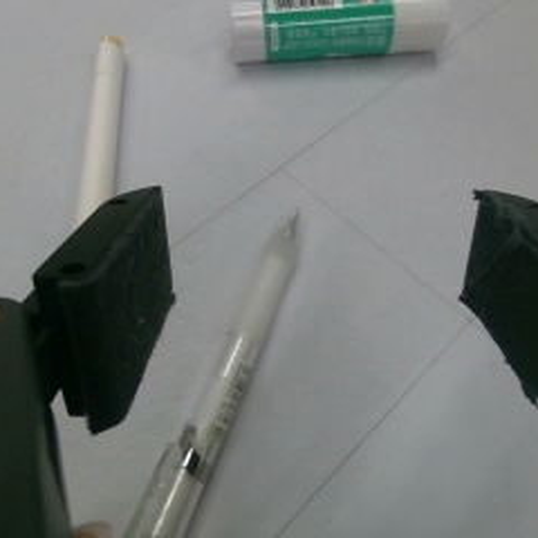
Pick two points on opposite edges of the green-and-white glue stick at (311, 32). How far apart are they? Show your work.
Physical size ≈ 9.7 cm
Edge pixels: (229, 32), (447, 32)
Size in the image = 447 − 229 = 218 px
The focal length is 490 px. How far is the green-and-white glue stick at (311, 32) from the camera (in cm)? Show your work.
Distance from the camera = focal length × physical size ÷ size in the image = 490 × 9.7 ÷ 218 = 21.8 cm
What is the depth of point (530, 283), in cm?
8.8
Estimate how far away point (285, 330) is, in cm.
16.2
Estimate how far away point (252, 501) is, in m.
0.137
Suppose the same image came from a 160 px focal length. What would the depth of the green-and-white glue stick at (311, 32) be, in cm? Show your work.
Distance from the camera = focal length × physical size ÷ size in the image = 160 × 9.7 ÷ 218 = 7.1 cm
